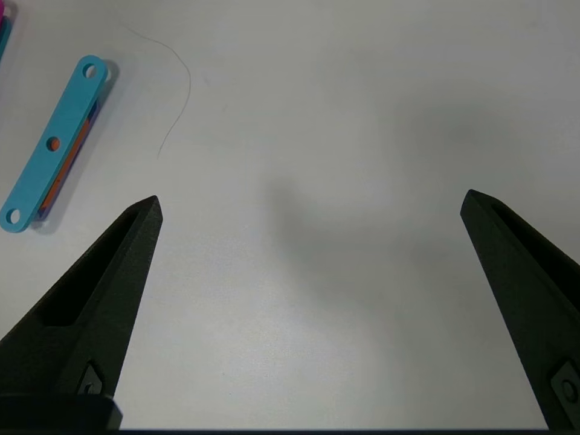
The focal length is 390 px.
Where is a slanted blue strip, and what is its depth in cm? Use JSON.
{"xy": [83, 88], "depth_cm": 23.8}
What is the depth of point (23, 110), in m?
0.257
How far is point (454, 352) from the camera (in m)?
0.204
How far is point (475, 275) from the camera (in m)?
0.207
